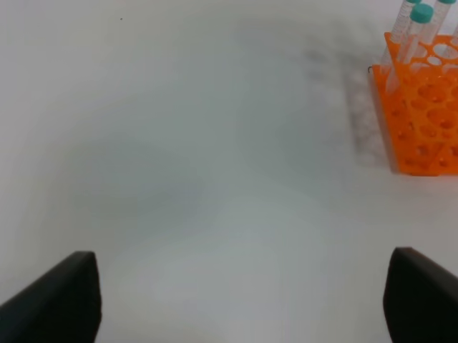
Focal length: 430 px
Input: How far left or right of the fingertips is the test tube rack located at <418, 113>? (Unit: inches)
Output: 7.7 inches to the right.
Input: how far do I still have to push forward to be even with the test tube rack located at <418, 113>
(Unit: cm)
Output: 34.9 centimeters.
